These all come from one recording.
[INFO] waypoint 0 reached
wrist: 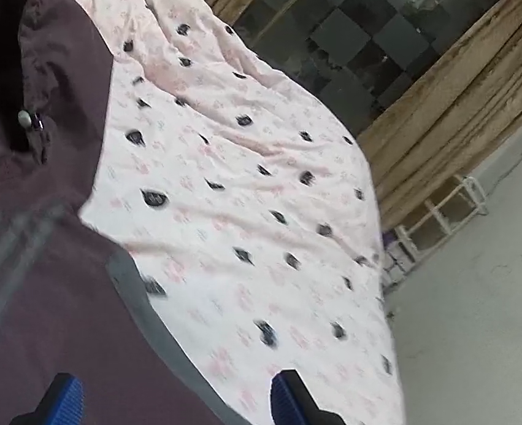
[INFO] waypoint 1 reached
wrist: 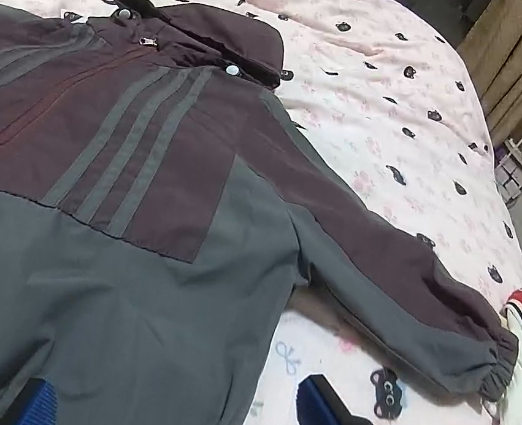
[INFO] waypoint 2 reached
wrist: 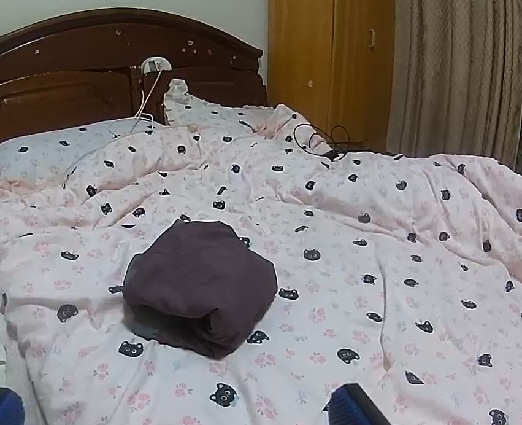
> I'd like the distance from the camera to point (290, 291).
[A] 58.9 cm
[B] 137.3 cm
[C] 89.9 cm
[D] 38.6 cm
[A]
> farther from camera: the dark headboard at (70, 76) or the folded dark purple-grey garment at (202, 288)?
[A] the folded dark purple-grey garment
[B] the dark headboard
[B]
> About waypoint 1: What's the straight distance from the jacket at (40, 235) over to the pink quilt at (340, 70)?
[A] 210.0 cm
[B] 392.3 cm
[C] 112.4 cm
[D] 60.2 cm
[D]
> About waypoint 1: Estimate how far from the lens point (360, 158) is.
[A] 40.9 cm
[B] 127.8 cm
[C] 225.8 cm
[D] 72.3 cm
[A]
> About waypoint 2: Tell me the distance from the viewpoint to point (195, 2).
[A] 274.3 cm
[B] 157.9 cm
[B]
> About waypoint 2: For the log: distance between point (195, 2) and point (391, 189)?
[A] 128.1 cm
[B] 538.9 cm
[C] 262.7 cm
[A]
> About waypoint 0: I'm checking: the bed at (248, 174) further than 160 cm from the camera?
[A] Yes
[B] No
[B]
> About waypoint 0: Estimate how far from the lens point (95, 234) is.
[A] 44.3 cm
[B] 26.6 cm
[B]
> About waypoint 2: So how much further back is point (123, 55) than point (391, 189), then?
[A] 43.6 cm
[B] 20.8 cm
[A]
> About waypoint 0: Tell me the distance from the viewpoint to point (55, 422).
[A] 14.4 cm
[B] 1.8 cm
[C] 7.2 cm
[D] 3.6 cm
[C]
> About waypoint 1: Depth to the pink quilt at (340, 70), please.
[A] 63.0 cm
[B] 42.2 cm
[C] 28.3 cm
[A]
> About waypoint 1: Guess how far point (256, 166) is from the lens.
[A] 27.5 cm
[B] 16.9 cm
[A]
